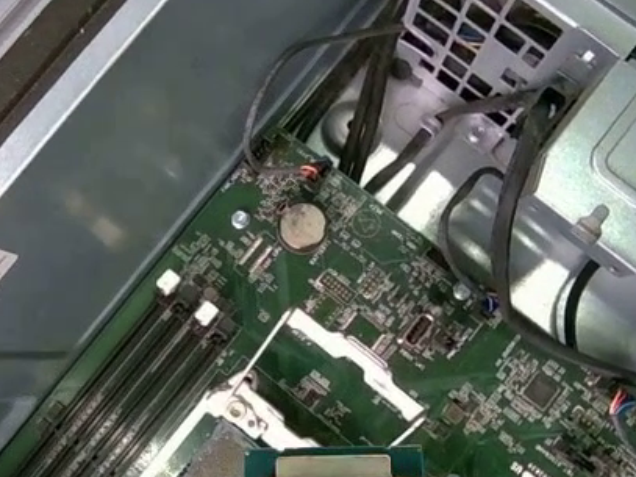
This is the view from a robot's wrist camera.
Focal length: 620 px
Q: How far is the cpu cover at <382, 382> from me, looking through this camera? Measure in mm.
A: 260 mm.
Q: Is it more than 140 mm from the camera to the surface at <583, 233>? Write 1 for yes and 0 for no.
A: 1
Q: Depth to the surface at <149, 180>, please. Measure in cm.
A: I'd say 21.0 cm.
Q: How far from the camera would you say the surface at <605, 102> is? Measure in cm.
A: Its depth is about 19.7 cm.
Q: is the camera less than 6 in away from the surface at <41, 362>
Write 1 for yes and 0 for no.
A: 0
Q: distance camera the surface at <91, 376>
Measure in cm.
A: Close to 25.6 cm.
